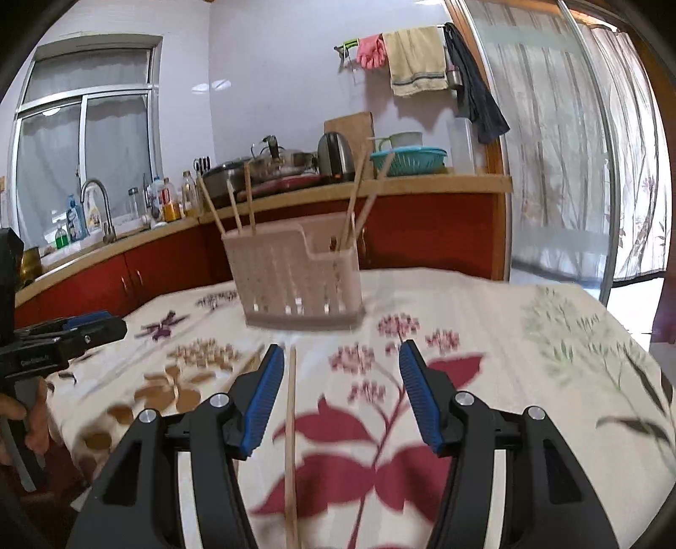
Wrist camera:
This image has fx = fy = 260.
Let me know the depth of point 241,88. Answer in centimetres. A rough figure will do. Answer in JSON.
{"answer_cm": 125}
I'd like the distance from the camera to point 221,324. Answer in centimetres. A rough figure will do. Answer in JSON.
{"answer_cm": 40}
What's the spatial distance between point 241,88 and point 221,324? Answer in centimetres. A rough figure will do. Answer in JSON.
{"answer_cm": 166}
Could you estimate how far point 517,137 is from the camera? Answer in centimetres. A rough figure will do. Answer in JSON.
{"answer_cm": 92}
what is distance of point 462,484 to the camera
Answer in centimetres. A rough figure will do. Answer in JSON.
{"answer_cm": 4}
